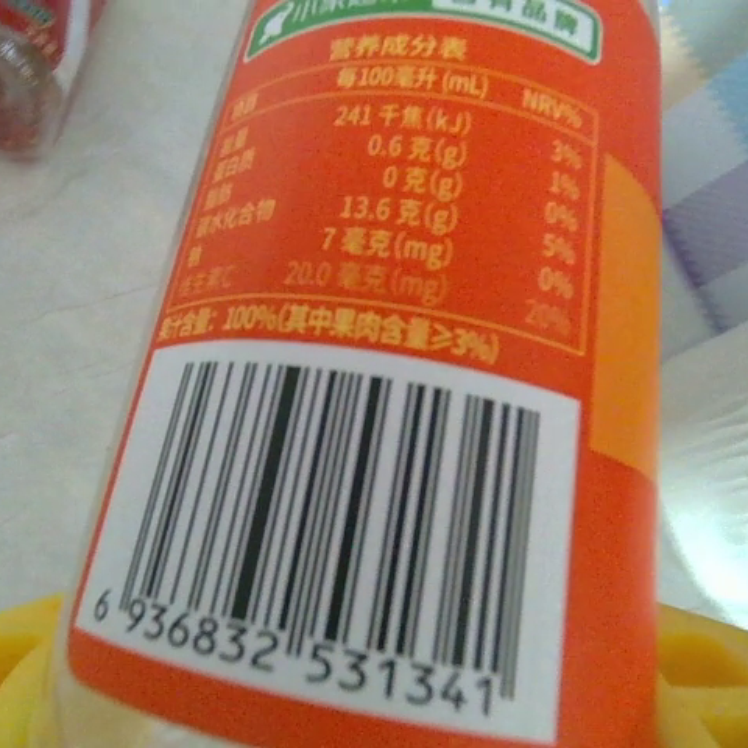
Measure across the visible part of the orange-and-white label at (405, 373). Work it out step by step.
True size ≈ 4.7 cm
Edges: (144, 370), (655, 376)
Apparent size = sqrt((655 - 144)^2 + (376 - 370)^2) = 511 px
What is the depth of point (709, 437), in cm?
38.9
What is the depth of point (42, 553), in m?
0.215
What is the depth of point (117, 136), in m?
0.297
